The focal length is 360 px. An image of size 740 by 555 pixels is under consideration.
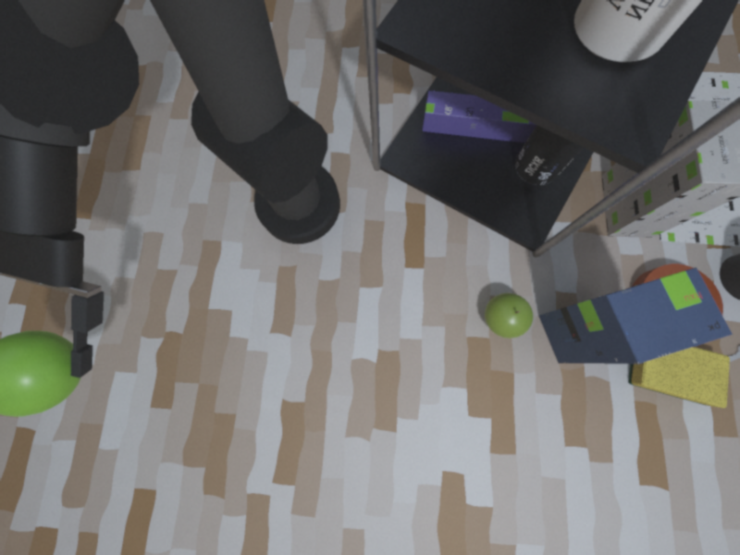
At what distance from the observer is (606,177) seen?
53.5 centimetres

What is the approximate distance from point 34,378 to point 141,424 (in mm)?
209

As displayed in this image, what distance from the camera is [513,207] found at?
53.2cm

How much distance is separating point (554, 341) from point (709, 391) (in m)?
0.188

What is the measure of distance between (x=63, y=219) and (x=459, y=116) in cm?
48.4

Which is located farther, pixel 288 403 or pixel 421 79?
pixel 421 79

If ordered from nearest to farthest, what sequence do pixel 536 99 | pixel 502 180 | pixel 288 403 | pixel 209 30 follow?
1. pixel 209 30
2. pixel 536 99
3. pixel 288 403
4. pixel 502 180

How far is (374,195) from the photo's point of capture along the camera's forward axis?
55.8 centimetres

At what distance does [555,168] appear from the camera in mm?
489

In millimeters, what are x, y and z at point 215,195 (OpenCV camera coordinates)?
(-245, -130, 570)

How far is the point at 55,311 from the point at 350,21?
0.677 meters

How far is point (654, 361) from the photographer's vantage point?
45.7cm

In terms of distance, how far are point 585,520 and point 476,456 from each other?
0.148 meters

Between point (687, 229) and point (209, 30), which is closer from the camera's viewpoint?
point (209, 30)

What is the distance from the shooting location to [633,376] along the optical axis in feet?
1.548

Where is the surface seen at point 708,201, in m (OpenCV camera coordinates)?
(0.383, -0.087, 0.406)

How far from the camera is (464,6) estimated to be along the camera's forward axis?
34.1cm

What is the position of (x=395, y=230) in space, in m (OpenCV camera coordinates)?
(0.039, -0.071, 0.543)

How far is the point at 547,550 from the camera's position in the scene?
0.439 m

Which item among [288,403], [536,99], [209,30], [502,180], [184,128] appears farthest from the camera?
[184,128]

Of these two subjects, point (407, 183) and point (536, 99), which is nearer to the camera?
point (536, 99)

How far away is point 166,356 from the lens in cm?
51.5

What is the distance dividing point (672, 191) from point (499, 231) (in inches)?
7.73
